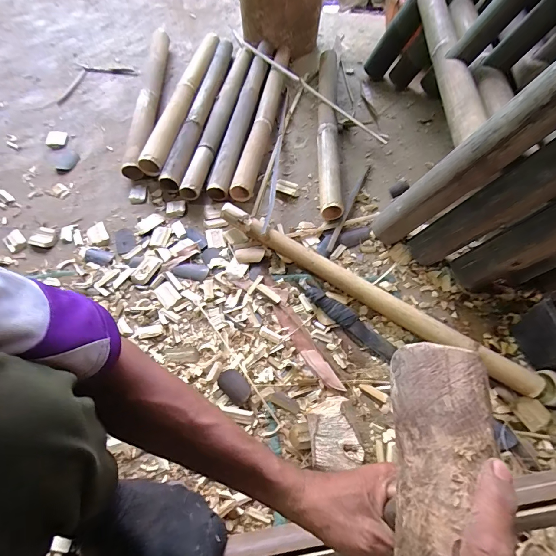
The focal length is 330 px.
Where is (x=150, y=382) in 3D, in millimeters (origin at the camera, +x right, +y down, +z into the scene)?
(-121, 99, 316)

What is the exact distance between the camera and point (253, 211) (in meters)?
0.783

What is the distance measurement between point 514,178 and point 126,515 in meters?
0.714

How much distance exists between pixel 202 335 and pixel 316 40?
41.74 inches

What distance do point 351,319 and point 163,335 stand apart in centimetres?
35.0

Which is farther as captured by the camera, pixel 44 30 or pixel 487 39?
pixel 44 30

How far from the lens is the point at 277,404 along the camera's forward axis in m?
0.563

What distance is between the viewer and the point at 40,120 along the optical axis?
0.931 m

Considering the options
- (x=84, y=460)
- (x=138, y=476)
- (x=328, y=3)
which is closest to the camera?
(x=84, y=460)

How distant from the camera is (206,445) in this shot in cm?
31.3

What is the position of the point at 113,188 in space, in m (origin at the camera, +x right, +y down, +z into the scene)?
(-0.393, -0.215, 0.796)

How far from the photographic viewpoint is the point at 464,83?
0.601 metres

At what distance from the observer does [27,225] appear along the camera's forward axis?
2.467ft

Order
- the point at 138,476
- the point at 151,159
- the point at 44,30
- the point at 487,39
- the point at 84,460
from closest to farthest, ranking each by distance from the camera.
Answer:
the point at 84,460 < the point at 138,476 < the point at 487,39 < the point at 151,159 < the point at 44,30

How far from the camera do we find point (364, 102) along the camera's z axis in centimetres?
96.6

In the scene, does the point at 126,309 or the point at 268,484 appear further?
the point at 126,309

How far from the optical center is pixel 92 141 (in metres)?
0.893

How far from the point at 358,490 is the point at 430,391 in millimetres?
128

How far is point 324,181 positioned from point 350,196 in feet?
0.250

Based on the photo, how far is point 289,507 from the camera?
0.980 ft

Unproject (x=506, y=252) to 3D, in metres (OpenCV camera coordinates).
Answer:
(0.382, -0.043, 0.557)

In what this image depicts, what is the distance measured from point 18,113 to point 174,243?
2.218 ft

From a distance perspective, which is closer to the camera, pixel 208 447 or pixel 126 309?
pixel 208 447
